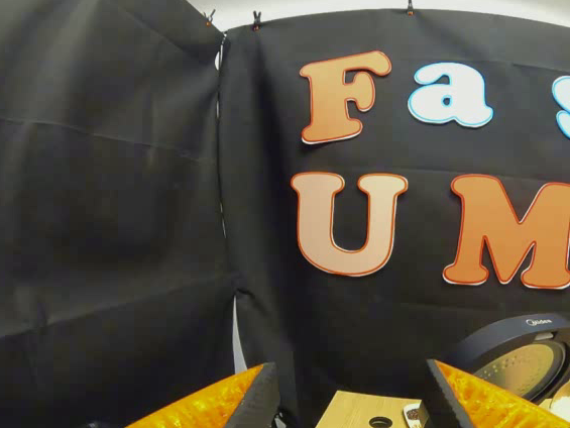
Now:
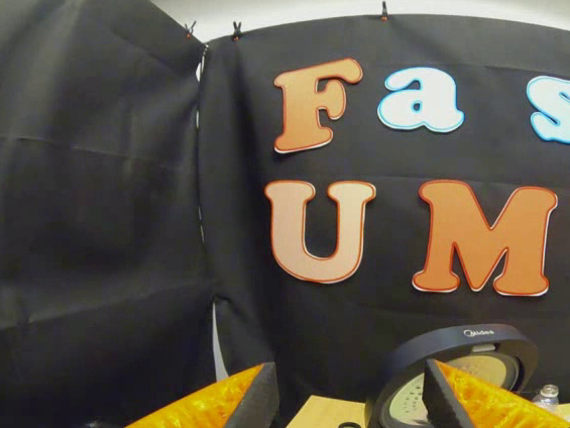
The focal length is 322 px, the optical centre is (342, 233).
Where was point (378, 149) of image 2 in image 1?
[408, 143]
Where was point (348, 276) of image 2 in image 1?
[378, 269]
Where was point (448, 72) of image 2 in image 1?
[476, 68]
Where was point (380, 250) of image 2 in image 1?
[411, 243]
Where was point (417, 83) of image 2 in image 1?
[446, 78]
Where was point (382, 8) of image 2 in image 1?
[408, 3]
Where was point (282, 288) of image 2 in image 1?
[306, 281]
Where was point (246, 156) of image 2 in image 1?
[269, 147]
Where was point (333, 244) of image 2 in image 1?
[363, 237]
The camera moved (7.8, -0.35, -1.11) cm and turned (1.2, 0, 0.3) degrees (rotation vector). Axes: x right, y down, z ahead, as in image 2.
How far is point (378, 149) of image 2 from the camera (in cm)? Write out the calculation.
Match in image 1: (408, 143)
Lens distortion: too large to triangulate
Depth ≈ 82.2 cm
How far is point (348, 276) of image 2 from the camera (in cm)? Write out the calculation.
Match in image 1: (378, 269)
Lens distortion: small
Corrected for the turn = (378, 269) rotated by (-1.2, 0, -0.3) degrees = (378, 276)
Shift in x = 378 - 348 = 30 px
Pixels from centre = 378 - 342 = 36 px
Depth = (focal length × move right - pixels from centre × move ahead) / shift = (322 × 7.8 - 36 × (-1.11)) / 30 = (2511.6 - (-39.96)) / 30 = 2551.56 / 30 = 85.1 cm
